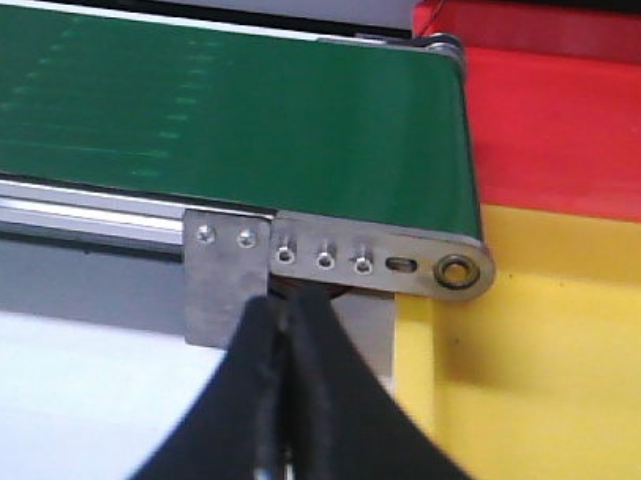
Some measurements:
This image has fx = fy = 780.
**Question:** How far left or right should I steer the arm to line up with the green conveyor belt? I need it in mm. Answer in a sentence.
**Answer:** Relative to the jaws, the side-to-side position of the green conveyor belt is 102 millimeters left.

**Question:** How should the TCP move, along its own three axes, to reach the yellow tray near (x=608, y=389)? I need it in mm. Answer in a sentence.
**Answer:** In the tool frame, the yellow tray is offset from the fingertips by 126 millimeters right, 130 millimeters down and 160 millimeters forward.

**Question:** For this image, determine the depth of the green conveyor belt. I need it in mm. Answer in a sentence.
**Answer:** The distance from the camera to the green conveyor belt is 348 millimeters.

